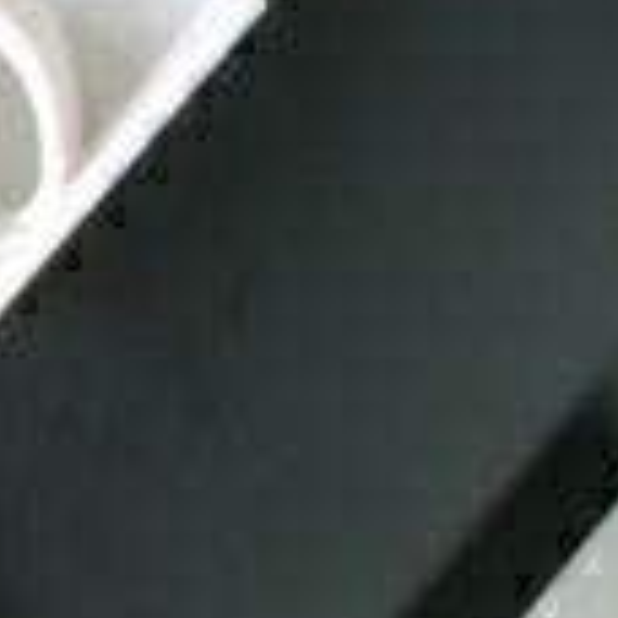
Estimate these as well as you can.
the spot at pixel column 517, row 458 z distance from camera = 21 cm.
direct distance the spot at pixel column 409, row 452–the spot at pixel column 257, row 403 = 4 cm.
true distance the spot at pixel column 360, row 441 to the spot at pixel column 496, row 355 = 3 cm.
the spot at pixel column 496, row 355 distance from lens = 20 cm.
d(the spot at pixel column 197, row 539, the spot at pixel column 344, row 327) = 5 cm.
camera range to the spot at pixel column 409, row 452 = 21 cm.
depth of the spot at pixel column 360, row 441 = 20 cm.
